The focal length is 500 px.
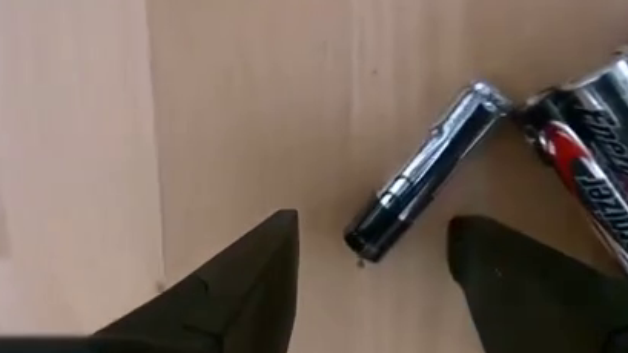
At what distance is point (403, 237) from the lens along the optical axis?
0.096 meters

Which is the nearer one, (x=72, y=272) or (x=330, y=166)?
(x=330, y=166)

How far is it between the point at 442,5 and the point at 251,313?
0.059 meters

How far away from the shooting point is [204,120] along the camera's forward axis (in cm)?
10.2

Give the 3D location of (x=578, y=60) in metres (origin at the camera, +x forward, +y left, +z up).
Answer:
(0.080, -0.045, 0.020)

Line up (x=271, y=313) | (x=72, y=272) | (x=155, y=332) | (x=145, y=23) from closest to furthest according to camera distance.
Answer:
(x=155, y=332) < (x=271, y=313) < (x=145, y=23) < (x=72, y=272)

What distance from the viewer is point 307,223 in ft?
0.333

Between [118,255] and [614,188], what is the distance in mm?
101

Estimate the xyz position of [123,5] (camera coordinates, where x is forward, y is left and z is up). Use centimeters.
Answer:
(10.0, 3.8, 3.5)

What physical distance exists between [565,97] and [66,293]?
0.380ft

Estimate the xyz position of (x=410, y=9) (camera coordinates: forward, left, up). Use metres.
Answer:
(0.086, -0.017, 0.030)

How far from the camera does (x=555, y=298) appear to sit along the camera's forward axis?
6.8cm

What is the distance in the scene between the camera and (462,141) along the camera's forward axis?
8.6cm

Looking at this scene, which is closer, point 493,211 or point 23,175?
point 493,211

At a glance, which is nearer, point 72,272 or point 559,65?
point 559,65

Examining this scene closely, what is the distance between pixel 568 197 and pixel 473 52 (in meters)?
0.031

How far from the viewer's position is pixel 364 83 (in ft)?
0.299

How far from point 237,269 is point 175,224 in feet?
0.126

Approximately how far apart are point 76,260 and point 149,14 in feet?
0.195

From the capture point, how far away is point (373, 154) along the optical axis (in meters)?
0.094

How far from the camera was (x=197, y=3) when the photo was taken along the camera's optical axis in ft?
0.315

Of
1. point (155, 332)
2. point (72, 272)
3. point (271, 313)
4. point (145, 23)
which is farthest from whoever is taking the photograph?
point (72, 272)

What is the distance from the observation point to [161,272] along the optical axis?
11.4 cm
